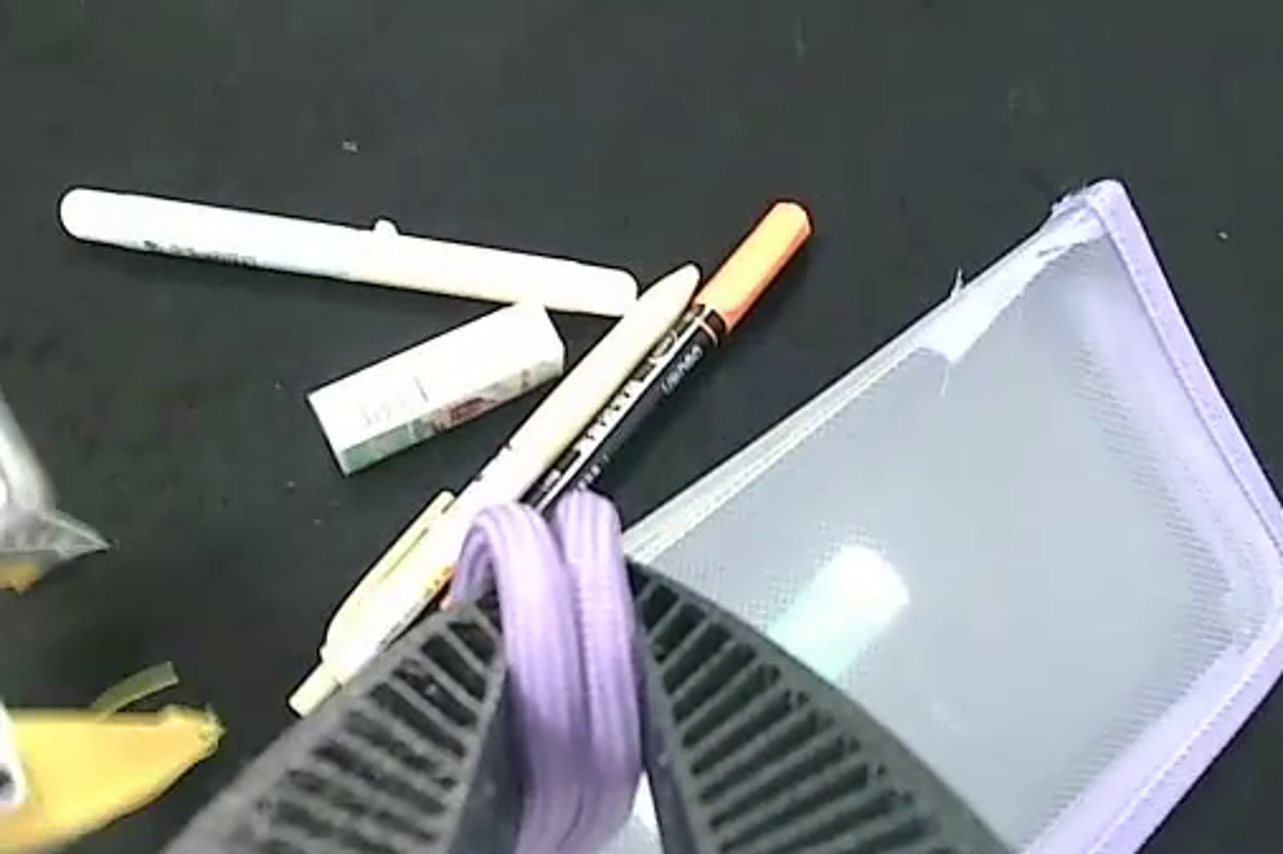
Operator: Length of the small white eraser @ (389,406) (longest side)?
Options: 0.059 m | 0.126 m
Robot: 0.059 m
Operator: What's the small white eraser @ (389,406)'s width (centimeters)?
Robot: 2.0 cm
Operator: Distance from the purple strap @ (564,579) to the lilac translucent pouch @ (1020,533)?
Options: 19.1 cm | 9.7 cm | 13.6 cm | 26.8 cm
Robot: 19.1 cm
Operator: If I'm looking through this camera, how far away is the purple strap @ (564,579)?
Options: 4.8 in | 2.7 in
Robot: 4.8 in
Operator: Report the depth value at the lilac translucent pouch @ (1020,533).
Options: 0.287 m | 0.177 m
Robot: 0.287 m
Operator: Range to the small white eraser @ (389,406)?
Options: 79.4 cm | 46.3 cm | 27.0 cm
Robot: 27.0 cm
